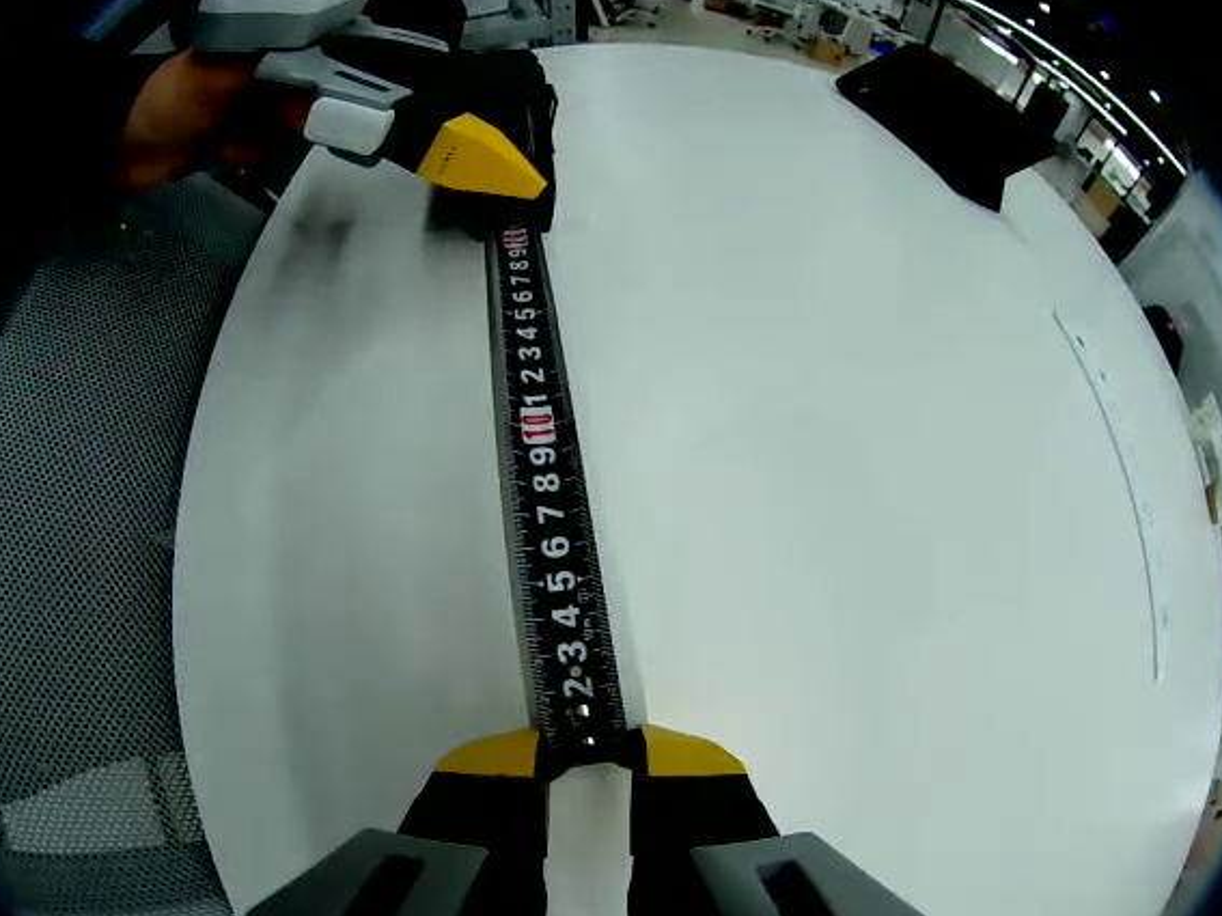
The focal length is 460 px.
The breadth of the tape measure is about 0.024 m.
